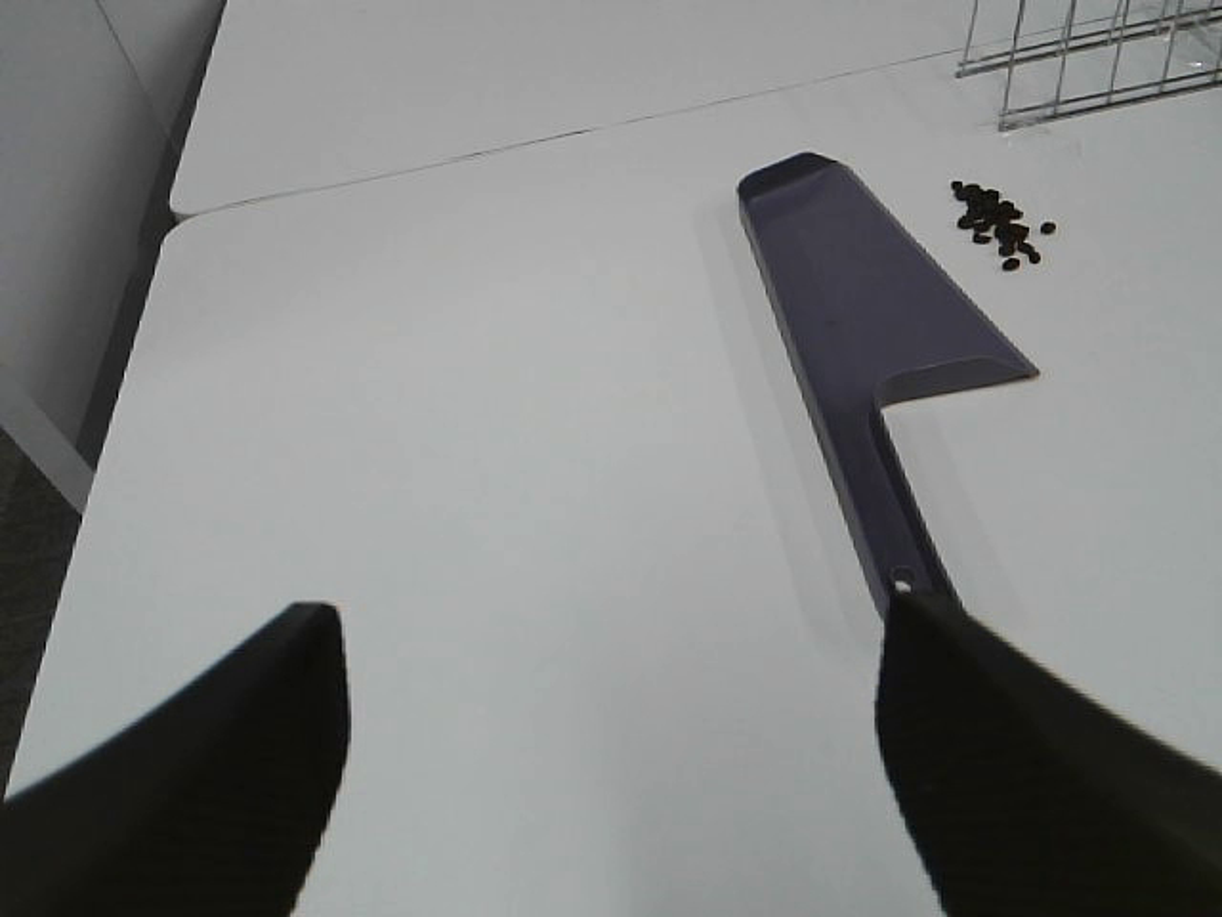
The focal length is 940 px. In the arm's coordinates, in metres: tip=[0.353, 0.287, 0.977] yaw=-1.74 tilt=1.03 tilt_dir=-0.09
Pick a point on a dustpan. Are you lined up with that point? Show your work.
Dustpan: pixel (867, 316)
Where the gripper would land if lowered straight down: below the picture
Offset right in the picture ≈ 0.119 m
Offset up in the picture ≈ 0.322 m
Picture right, in the arm's axes = (cos(yaw), sin(yaw)) = (cos(-1.74), sin(-1.74)) = (-0.168, -0.986)
Picture up, in the arm's axes = (-sin(yaw), cos(yaw)) = (0.986, -0.168)
Move = offset right × picture right + offset up × picture up = 0.119 × (-0.168, -0.986) + 0.322 × (0.986, -0.168) = (0.297, -0.171) m
New position = tip + move = (0.353, 0.287) + (0.297, -0.171) = (0.650, 0.116) m
Distance to move = √(0.297² + (-0.171)²) = 0.343 m
Lined up (within 0.02 m)? 0.343 ≥ 0.02, so no
